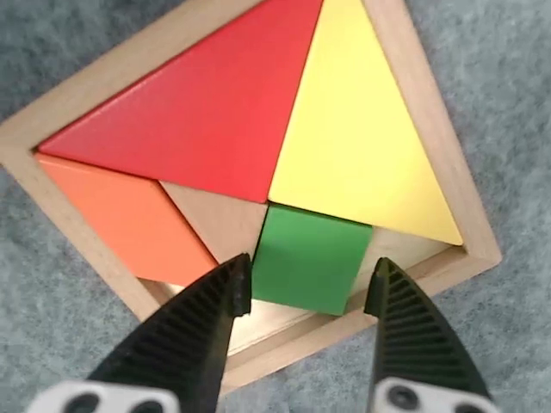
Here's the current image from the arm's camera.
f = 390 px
Operator: I need to know: is pixel (401, 33) nearer the camera than the green square located at (310, 258) is?
Options: No | Yes
Robot: Yes
Operator: Depth reading at pixel (132, 283)?
Options: 17.5 in | 9.8 in | 5.5 in | 3.0 in
Robot: 5.5 in
Operator: What's the distance between pixel (276, 244) and the green square located at (310, 258)?
Options: 1.0 in | 0.5 in
Robot: 0.5 in
